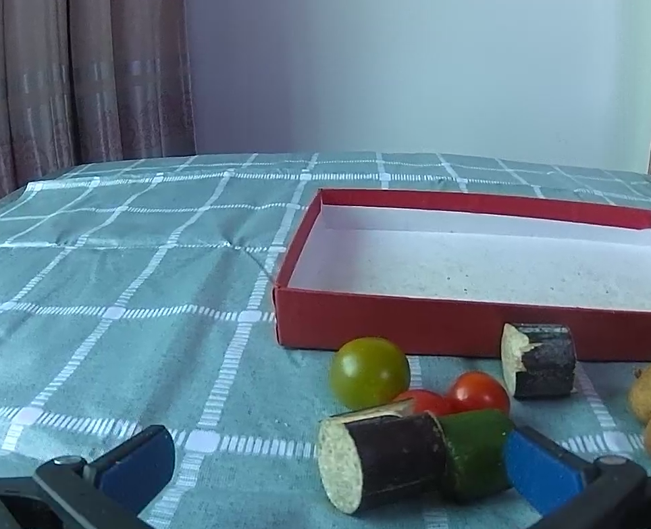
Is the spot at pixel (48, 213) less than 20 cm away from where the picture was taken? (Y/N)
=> N
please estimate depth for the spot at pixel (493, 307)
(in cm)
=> 23
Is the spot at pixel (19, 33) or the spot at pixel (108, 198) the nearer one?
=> spot at pixel (108, 198)
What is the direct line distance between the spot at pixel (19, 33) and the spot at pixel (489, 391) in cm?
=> 98
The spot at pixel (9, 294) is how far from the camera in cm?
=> 32
